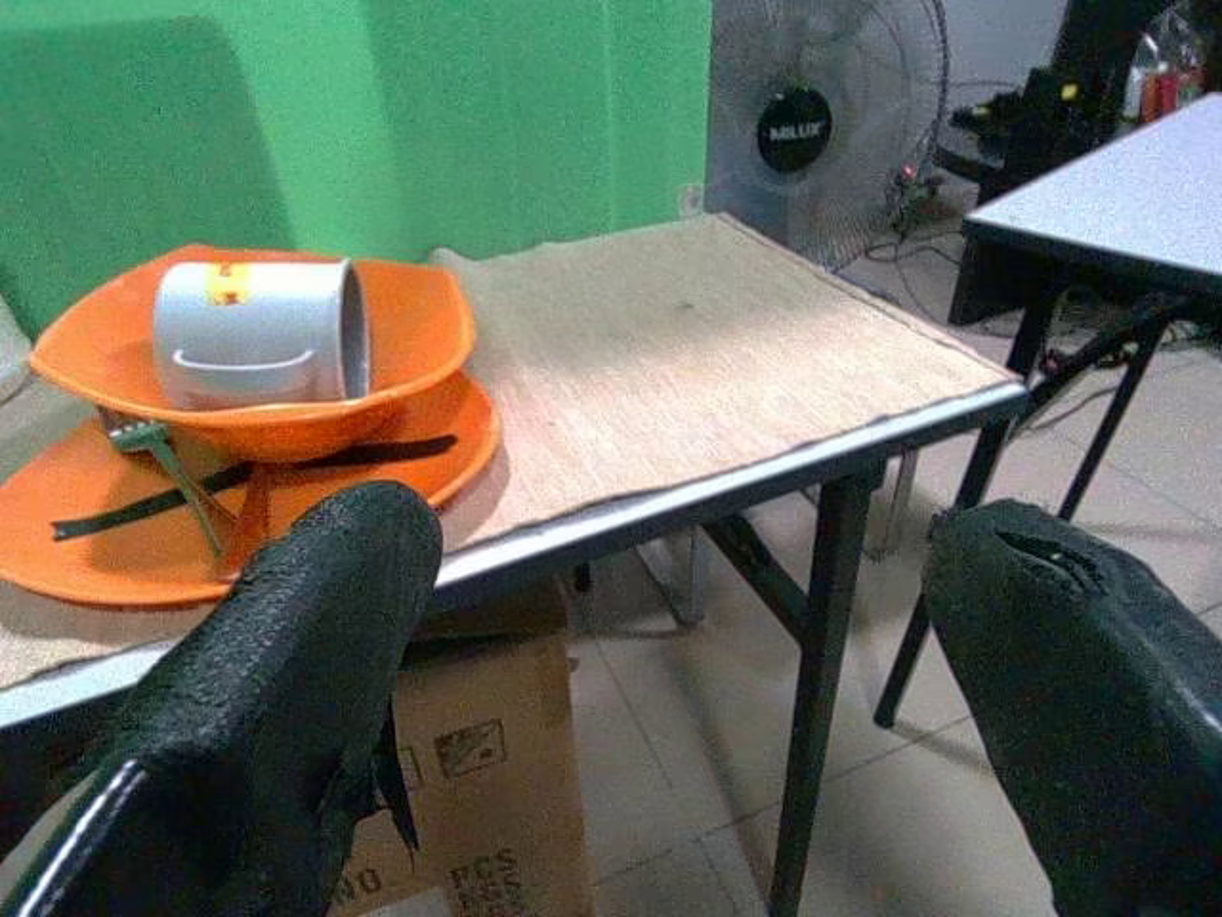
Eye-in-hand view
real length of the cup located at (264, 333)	10 centimetres
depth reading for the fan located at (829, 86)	91 centimetres
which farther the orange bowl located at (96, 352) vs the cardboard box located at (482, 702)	The cardboard box
